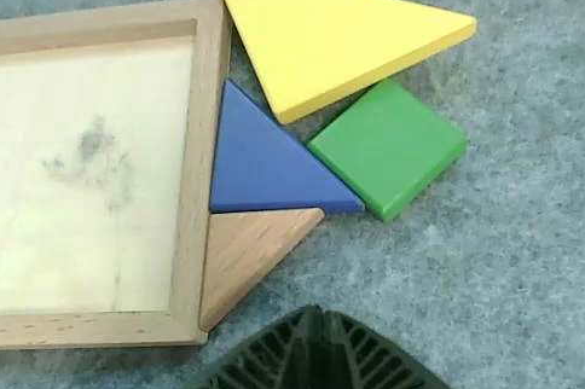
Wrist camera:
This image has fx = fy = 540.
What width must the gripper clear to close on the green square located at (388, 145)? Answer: 3.4 cm.
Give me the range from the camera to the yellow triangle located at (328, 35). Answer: 17.1 cm.
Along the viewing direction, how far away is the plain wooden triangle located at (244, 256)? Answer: 15.8 cm.
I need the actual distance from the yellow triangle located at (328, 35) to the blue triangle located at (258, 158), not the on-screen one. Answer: 4.5 cm.
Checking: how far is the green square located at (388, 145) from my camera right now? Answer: 16.3 cm.
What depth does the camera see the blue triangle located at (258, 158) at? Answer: 16.8 cm.
